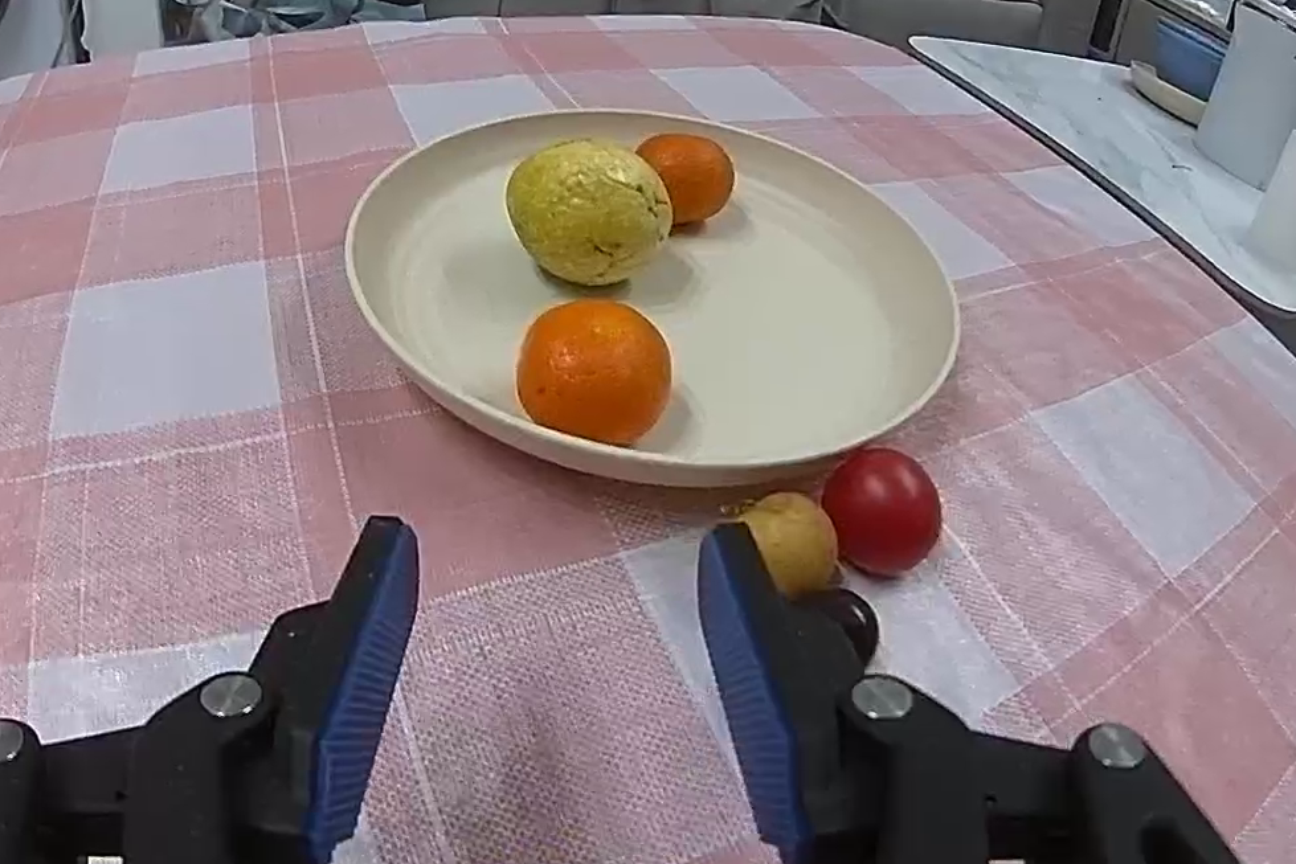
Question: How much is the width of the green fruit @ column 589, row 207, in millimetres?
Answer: It's about 48 millimetres across.

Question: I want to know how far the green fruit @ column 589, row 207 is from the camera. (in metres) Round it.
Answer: Looks like 0.24 metres.

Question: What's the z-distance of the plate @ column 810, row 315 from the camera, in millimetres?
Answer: Maybe 270 millimetres.

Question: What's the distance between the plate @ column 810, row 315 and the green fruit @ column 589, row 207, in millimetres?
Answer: Around 87 millimetres, point to point.

